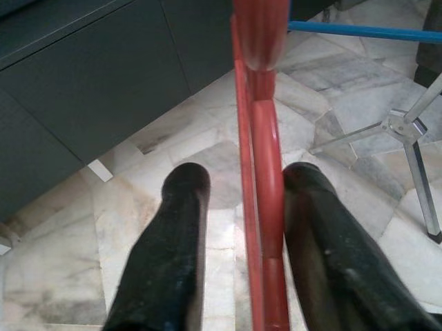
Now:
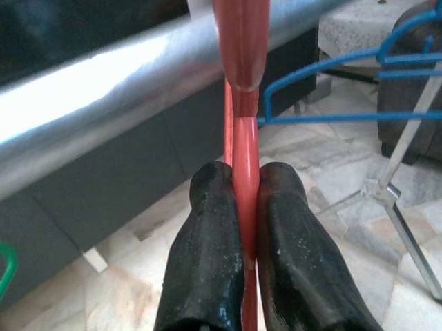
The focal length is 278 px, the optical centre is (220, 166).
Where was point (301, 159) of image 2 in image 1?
[320, 79]
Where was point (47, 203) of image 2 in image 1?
[41, 114]
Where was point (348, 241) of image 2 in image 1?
[354, 172]
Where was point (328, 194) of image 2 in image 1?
[343, 120]
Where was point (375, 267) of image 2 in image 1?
[376, 200]
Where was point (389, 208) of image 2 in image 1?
[409, 145]
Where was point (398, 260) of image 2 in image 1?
[402, 194]
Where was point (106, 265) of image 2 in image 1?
[111, 176]
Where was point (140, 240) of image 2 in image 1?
[144, 153]
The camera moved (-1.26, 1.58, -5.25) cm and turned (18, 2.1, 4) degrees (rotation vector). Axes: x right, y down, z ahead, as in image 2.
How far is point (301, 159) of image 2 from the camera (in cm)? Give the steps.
In image 1: (320, 79)
Lens distortion: small
Without the rotation = (320, 79) rotated by (-18, -2.1, -4) degrees = (301, 164)
Shift in y = 164 - 159 = 5 px, too small to triangulate
Depth by eye ≈ 119.8 cm
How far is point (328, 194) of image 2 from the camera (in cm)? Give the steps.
In image 1: (343, 120)
Lens distortion: small
Without the rotation = (343, 120) rotated by (-18, -2.1, -4) degrees = (330, 200)
Shift in y = 200 - 194 = 6 px, too small to triangulate
Depth by eye ≈ 103.4 cm
